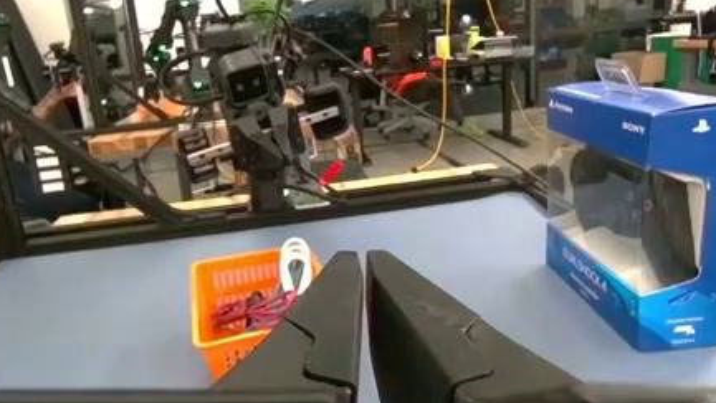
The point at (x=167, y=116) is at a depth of 173.4 centimeters.
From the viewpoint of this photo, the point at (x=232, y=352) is 37.2 centimeters away.
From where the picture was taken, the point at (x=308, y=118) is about 58.2 centimeters away.
